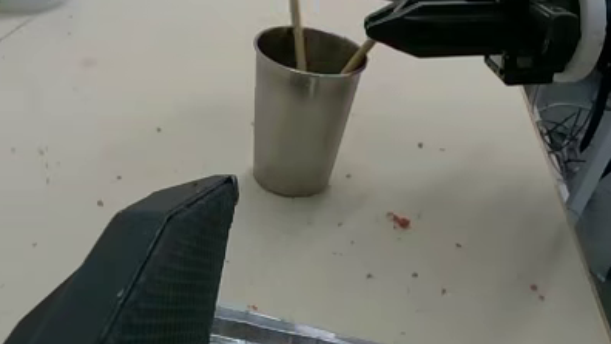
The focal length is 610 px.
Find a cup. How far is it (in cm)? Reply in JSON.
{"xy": [303, 107], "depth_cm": 33.4}
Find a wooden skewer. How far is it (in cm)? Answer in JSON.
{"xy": [357, 59], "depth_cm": 33.6}
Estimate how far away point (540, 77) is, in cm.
33.4
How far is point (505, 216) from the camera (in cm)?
39.5
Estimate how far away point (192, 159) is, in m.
0.367
